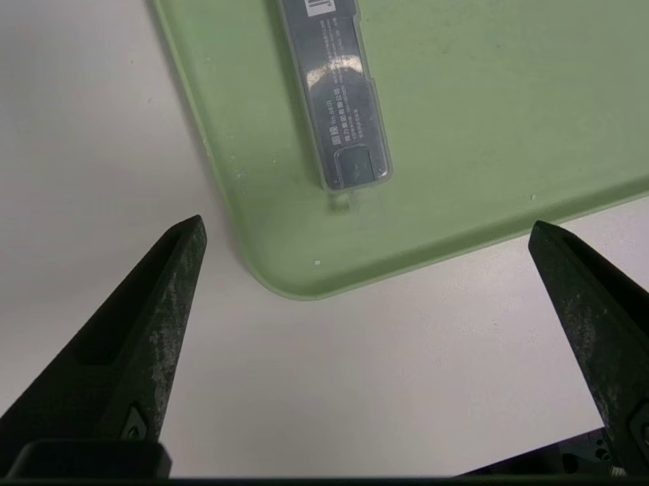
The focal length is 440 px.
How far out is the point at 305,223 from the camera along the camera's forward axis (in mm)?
230

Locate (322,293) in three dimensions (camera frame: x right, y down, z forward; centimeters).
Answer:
(-0.1, 2.7, 23.4)

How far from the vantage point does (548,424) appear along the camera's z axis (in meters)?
0.27

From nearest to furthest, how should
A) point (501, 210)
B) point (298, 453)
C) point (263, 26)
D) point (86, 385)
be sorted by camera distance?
point (86, 385) < point (263, 26) < point (501, 210) < point (298, 453)

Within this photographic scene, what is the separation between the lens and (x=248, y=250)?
0.23 meters

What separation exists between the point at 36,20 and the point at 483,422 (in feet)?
1.05

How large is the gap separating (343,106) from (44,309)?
0.611 feet

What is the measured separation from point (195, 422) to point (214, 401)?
0.056ft

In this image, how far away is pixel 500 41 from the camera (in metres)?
0.22

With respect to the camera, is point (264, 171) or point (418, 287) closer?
point (264, 171)

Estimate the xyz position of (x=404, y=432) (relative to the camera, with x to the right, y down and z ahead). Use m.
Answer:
(0.048, 0.114, 0.259)

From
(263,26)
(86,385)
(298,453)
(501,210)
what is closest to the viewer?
(86,385)

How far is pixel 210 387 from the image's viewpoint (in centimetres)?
24.4

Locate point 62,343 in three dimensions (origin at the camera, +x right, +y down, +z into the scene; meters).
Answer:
(-0.140, 0.054, 0.234)

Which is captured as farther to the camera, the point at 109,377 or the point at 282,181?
the point at 282,181

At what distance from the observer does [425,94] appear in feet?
0.73

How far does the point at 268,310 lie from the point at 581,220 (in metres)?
0.18

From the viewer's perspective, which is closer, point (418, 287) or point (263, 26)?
point (263, 26)

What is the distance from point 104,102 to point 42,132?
0.03 metres

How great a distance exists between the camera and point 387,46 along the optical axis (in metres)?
0.22

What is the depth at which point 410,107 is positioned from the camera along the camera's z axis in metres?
0.22

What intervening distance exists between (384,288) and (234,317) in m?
0.08

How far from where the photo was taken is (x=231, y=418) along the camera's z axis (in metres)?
0.25
